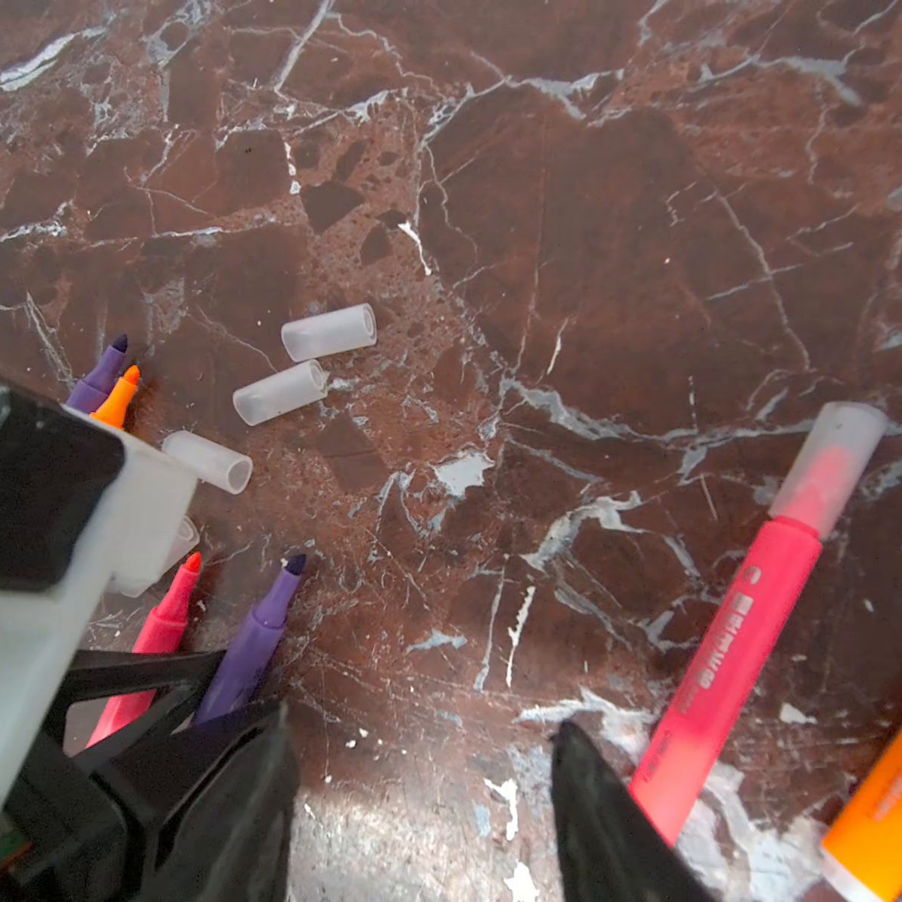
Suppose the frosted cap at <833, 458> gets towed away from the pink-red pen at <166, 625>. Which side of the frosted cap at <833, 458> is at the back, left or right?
left
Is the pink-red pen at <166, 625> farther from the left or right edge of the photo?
right
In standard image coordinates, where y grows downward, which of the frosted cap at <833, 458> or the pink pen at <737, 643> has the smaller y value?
the frosted cap
